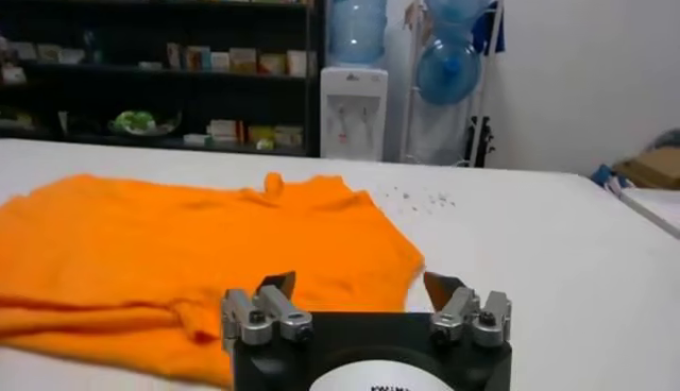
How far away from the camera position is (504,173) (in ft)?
2.09

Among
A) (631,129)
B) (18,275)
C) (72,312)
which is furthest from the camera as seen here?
(631,129)

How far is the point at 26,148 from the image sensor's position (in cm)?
69.4

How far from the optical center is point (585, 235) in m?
0.44

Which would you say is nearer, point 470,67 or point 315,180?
point 315,180

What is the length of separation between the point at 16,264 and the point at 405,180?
0.51 m

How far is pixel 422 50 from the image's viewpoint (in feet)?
5.04

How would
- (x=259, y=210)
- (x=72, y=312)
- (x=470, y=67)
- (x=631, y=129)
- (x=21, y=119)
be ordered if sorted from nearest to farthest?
1. (x=72, y=312)
2. (x=259, y=210)
3. (x=470, y=67)
4. (x=631, y=129)
5. (x=21, y=119)

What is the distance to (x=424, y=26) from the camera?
149.8 cm

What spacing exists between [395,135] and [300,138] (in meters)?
0.52

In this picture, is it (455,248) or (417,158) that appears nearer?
(455,248)

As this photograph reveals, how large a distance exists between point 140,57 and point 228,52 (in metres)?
0.58

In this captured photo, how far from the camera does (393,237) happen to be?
0.42 meters

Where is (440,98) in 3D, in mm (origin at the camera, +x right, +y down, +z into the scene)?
(415, -435, 1510)

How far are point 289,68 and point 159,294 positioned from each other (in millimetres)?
1559

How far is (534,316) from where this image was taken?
0.31 meters

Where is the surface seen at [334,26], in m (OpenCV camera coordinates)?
(-0.043, -0.760, 1.537)

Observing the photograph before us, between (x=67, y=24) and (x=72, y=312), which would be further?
(x=67, y=24)

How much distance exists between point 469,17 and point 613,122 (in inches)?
40.71

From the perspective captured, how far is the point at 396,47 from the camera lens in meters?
1.75

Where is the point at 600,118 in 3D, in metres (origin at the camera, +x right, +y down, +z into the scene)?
(1.313, -0.414, 1.783)

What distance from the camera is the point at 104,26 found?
6.274 ft

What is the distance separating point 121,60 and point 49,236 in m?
1.99
